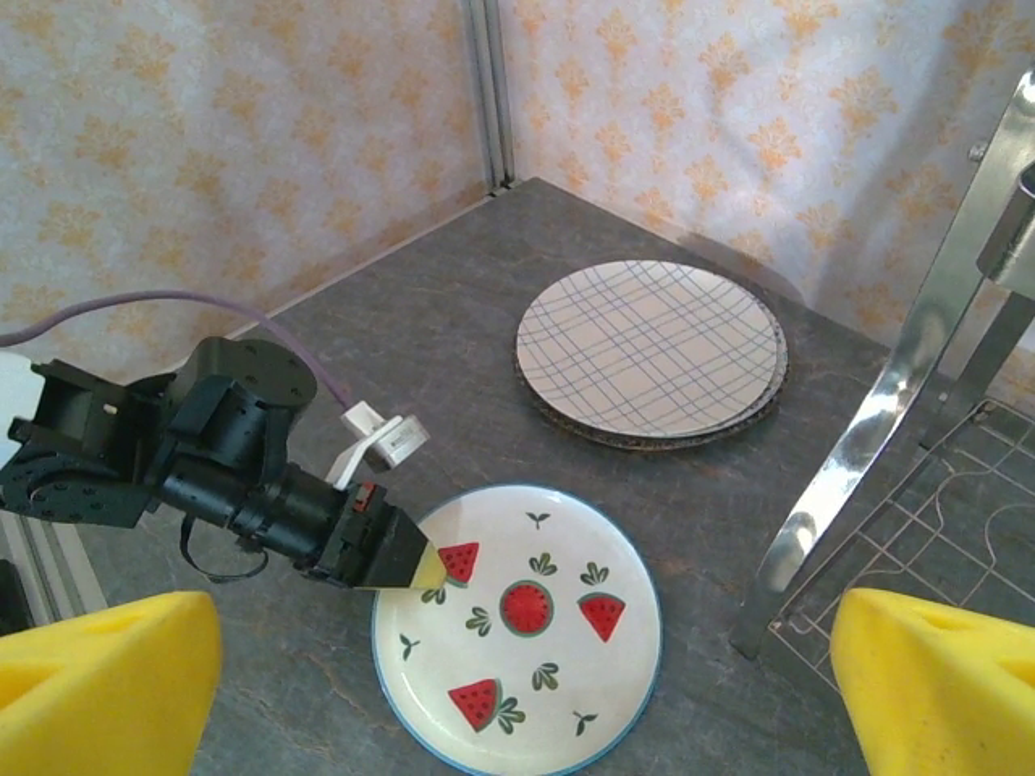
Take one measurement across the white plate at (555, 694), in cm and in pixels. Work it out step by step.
Actual size ≈ 20.4 cm
Edges: (372, 629), (660, 629)
Size in pixels = 660 - 372 = 288 px
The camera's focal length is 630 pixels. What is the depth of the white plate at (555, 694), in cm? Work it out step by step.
Depth = focal length · actual size / size in pixels = 630 · 20.4 / 288 = 44.6 cm
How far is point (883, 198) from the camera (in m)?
0.565
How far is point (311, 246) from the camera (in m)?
0.831
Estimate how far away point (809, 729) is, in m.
0.410
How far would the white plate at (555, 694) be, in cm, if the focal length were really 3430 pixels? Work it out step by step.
Depth = focal length · actual size / size in pixels = 3430 · 20.4 / 288 = 243.0 cm
